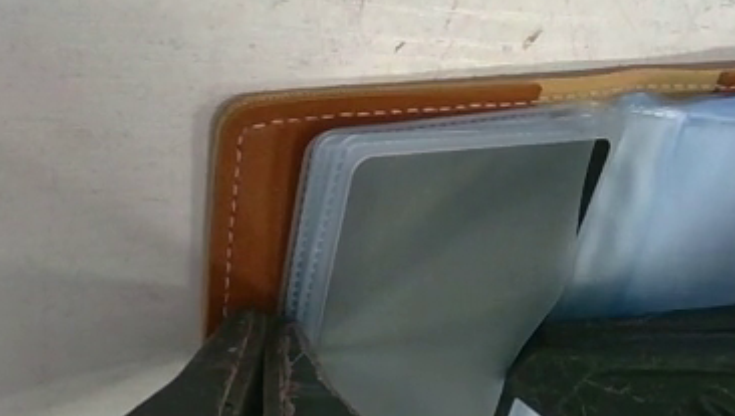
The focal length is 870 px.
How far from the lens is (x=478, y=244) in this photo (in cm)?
16.0

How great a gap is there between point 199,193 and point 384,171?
30mm

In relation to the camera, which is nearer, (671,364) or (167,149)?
(167,149)

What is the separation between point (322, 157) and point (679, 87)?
7.9 cm

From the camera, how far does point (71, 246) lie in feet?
0.419

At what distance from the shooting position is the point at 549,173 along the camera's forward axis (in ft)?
0.528

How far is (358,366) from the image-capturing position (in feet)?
0.524

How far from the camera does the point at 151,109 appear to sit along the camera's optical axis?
12.4 centimetres

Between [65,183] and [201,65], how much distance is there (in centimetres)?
2.6

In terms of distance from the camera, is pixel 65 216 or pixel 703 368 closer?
pixel 65 216

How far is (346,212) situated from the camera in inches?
5.59

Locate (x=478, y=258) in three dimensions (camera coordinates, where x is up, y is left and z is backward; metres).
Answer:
(-0.009, -0.020, -0.162)

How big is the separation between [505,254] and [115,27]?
8.4 centimetres

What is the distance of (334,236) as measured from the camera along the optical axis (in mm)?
143

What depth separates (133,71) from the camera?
120 mm

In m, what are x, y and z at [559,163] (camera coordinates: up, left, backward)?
(0.008, -0.034, -0.161)

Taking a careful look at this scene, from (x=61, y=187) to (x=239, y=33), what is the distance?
3.4cm

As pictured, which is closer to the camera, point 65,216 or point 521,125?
point 65,216

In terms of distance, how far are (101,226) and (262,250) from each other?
0.087 ft

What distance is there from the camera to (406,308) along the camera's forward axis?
15.9 centimetres

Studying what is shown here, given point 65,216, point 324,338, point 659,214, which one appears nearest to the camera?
point 65,216

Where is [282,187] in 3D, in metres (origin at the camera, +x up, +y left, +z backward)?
(0.003, 0.014, -0.138)

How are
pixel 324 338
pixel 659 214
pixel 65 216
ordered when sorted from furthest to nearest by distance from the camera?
pixel 659 214, pixel 324 338, pixel 65 216
